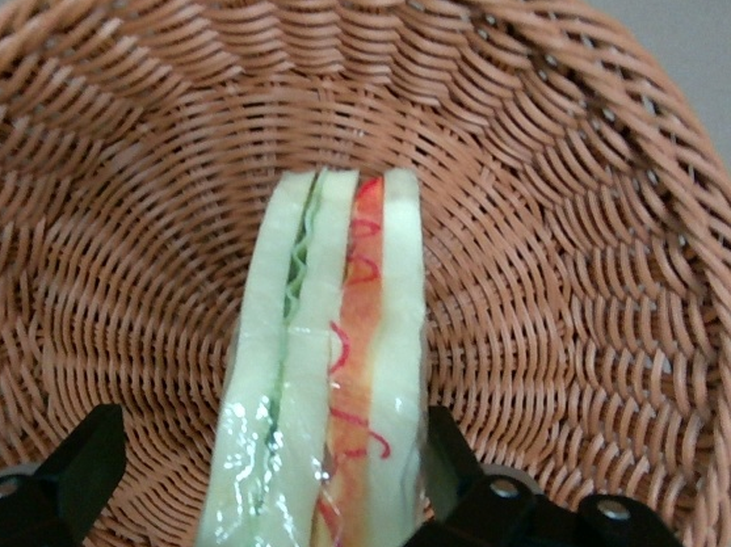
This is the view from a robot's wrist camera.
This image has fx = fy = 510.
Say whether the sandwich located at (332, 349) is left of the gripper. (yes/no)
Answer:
No
